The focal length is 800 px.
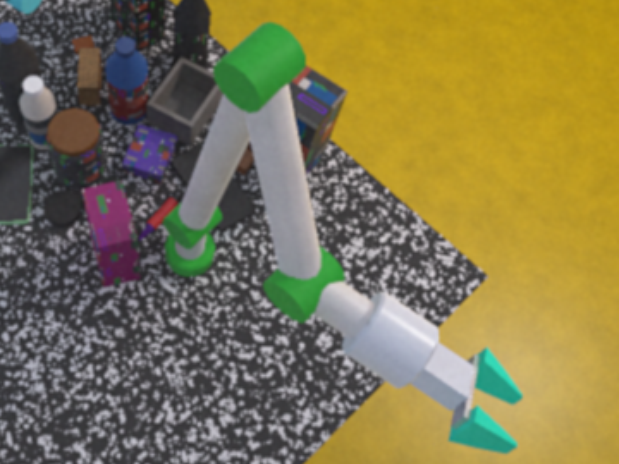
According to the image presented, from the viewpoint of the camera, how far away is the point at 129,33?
135.0 centimetres

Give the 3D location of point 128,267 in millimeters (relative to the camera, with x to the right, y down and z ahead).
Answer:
(-260, 53, 1152)

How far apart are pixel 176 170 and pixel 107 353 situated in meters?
0.314

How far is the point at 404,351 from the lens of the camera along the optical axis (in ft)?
2.740

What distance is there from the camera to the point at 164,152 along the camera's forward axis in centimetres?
127.4

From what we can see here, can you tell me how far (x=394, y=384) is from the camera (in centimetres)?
85.7

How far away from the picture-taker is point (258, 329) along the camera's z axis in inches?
47.84

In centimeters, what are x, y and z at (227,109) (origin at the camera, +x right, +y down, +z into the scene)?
(-7.7, -11.8, 77.3)

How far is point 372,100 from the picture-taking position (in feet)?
7.237

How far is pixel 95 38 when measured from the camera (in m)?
1.374

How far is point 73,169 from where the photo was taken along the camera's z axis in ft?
3.883

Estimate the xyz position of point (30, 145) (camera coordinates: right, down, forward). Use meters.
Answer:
(-0.454, -0.139, 1.261)

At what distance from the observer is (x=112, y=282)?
1.187m

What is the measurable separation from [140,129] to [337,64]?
3.471ft

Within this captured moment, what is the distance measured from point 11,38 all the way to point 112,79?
17.2 centimetres
